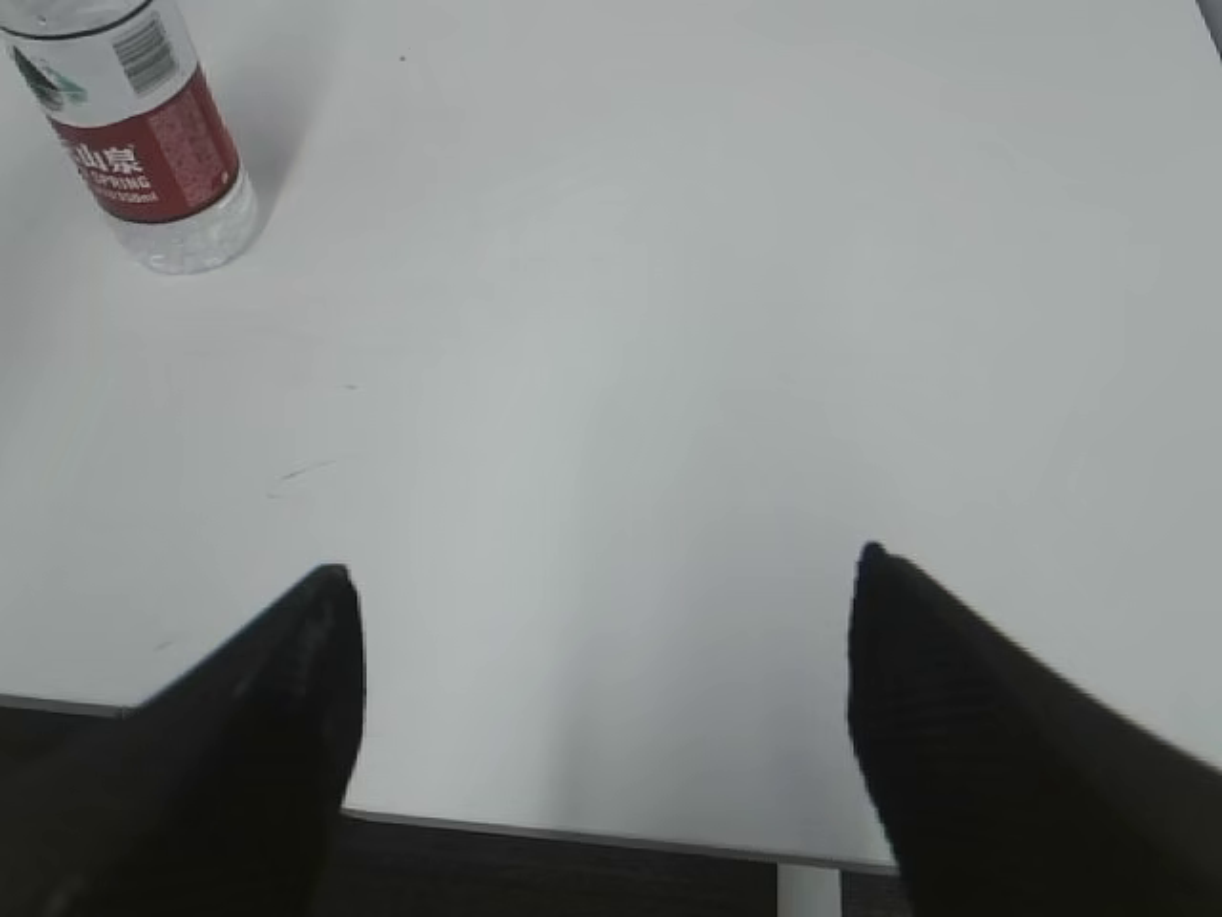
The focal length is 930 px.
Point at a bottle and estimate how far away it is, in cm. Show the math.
Location: (144, 132)
Opposite edges: (66, 152), (210, 90)
Apparent size = √((210 − 66)² + (152 − 90)²) = 157 px
Actual size ≈ 5.9 cm
Depth = focal length × actual size / apparent size = 930 × 5.9 / 157 = 34.9 cm
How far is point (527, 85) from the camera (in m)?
0.505
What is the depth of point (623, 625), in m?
0.342
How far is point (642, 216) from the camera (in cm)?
45.3
